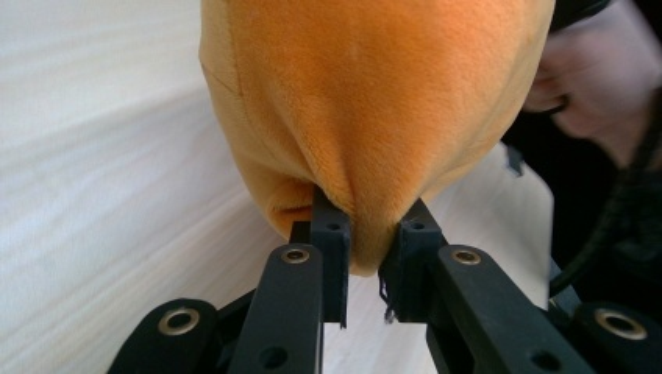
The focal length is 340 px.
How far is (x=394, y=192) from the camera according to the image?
8.0cm

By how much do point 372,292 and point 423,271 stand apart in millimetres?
126

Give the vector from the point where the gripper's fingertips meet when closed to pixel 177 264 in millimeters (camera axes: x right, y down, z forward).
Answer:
(-81, 29, 43)

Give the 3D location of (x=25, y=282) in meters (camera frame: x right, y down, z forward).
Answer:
(-0.114, 0.036, 0.126)

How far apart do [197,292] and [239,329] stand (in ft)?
0.32

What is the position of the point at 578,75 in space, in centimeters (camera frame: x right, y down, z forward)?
(15.7, -7.0, 21.1)

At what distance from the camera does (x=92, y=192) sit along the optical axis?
0.15m

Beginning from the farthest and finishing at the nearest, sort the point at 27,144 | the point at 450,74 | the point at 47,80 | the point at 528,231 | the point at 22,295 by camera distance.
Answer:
the point at 528,231
the point at 47,80
the point at 27,144
the point at 22,295
the point at 450,74

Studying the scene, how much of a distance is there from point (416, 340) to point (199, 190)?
0.15m

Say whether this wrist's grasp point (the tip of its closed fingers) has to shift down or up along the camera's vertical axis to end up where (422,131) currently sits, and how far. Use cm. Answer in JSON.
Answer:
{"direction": "up", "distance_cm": 1.9}

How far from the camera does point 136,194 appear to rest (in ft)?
0.54

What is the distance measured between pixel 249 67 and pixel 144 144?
13.4 centimetres

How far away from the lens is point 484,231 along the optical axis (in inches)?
11.38

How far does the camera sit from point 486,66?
7.4cm

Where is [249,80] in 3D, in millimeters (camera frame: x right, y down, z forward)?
(-19, -25, 78)

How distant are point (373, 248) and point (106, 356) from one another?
111 millimetres

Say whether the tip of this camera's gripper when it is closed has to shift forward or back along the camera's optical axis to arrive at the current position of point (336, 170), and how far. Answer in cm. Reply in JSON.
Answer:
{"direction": "back", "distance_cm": 3.1}

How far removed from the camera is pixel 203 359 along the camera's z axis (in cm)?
5.3

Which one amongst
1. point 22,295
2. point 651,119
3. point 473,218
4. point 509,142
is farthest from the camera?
point 509,142

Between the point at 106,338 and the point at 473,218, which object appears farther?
the point at 473,218

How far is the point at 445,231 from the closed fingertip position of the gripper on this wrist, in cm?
17.3

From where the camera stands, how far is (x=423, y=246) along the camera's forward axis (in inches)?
3.07

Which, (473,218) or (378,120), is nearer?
(378,120)

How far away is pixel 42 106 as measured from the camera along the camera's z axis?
16.7 centimetres

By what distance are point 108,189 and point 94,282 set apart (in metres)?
0.05

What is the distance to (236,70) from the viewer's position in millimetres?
78

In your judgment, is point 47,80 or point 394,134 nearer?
point 394,134
